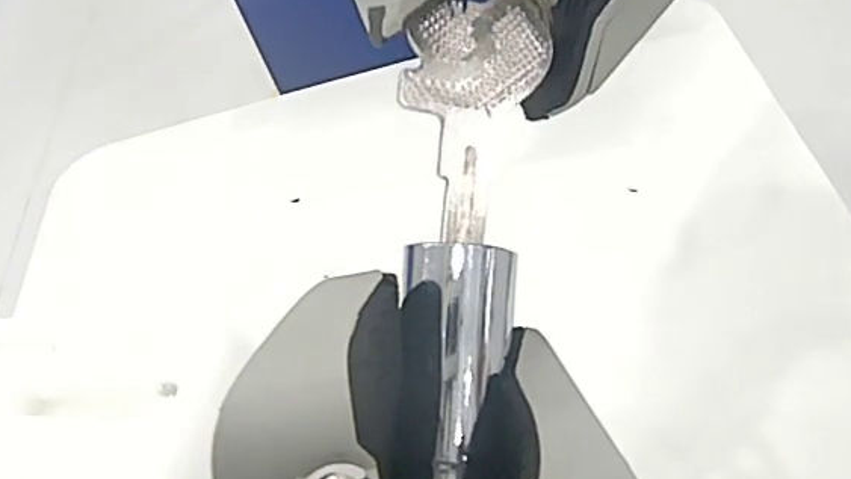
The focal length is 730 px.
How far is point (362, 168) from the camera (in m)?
0.569
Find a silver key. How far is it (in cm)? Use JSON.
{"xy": [481, 50], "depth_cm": 11.5}
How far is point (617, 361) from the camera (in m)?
0.420
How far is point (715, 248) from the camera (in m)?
0.450
